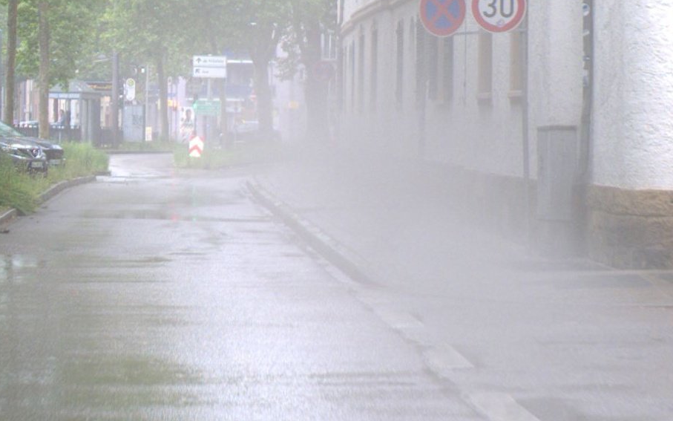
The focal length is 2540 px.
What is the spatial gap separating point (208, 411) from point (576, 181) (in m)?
14.0

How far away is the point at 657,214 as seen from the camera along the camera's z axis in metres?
24.3

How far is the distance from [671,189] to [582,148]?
2377mm

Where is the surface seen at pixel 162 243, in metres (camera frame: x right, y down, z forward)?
(-1.89, 0.37, 27.68)

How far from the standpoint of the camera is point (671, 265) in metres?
24.2

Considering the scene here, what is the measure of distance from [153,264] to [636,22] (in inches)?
231

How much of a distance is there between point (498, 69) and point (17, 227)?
7601mm

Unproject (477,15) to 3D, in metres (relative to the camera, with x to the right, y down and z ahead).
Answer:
(1.52, -2.08, 27.48)

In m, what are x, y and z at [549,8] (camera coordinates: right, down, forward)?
(2.28, -2.15, 27.32)

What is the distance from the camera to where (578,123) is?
89.5 ft

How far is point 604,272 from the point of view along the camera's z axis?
80.9ft

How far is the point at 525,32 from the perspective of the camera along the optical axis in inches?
1076

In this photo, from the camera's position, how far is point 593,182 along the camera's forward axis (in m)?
26.8

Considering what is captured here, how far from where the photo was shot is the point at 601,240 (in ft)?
86.4

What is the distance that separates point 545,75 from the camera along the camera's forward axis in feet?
99.2

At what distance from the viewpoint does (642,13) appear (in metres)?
24.8
